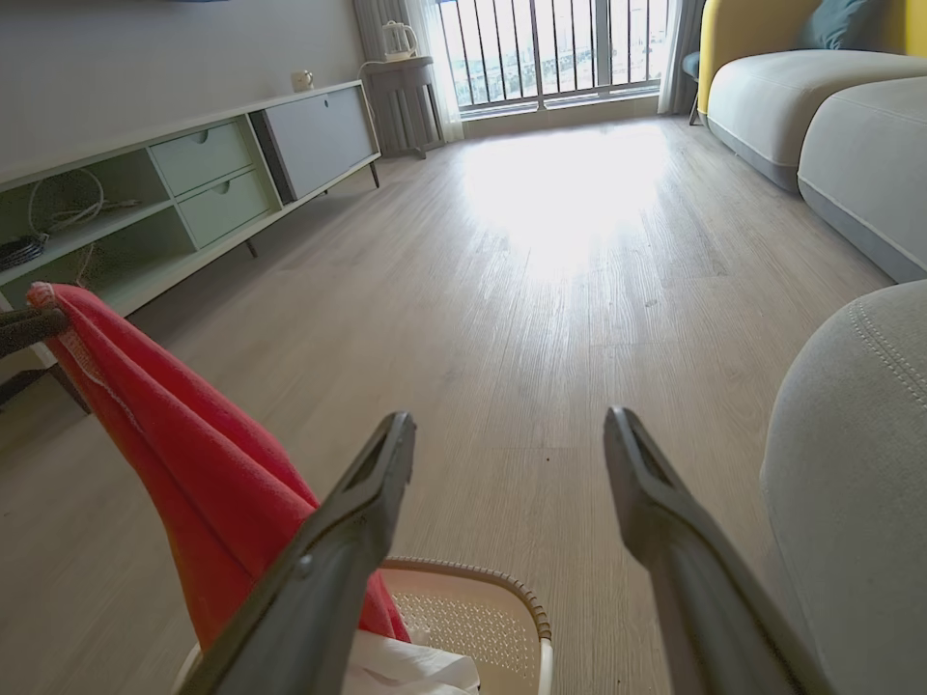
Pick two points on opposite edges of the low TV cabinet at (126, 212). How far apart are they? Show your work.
Physical size ~ 38.4 cm
Edges: (108, 142), (150, 299)
Size in pixels = sqrt((150 - 108)**2 + (299 - 142)**2) = 163 px
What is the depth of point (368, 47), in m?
3.016
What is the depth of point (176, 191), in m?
1.320
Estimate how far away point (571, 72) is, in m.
3.273
